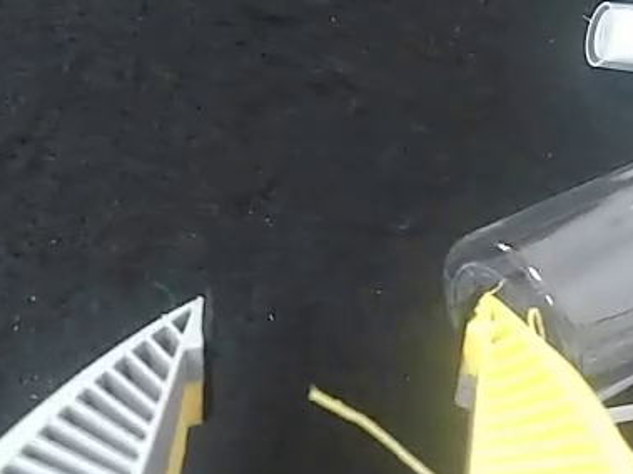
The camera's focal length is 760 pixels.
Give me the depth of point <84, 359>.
6.3 inches

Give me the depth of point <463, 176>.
7.7 inches

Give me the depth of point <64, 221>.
6.7 inches

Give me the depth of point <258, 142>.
7.4 inches

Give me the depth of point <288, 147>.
7.4 inches

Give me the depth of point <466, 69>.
8.2 inches

